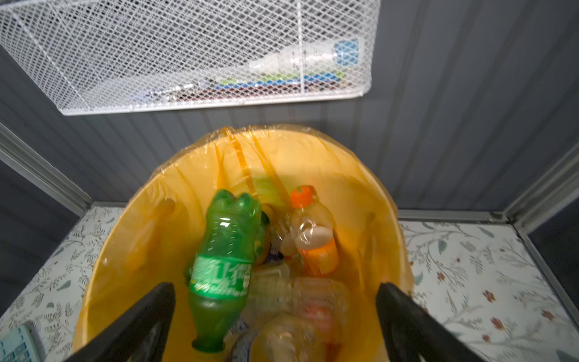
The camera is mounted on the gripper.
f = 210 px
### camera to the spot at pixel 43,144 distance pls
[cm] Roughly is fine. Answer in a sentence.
From the lens, the spot at pixel 43,144 is about 48 centimeters away.

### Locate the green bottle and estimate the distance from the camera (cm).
224,251, 18 centimeters

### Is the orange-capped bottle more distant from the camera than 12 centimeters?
Yes.

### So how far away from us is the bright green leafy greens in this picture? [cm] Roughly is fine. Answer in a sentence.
I'd need a view that shows the bright green leafy greens, and this one doesn't.

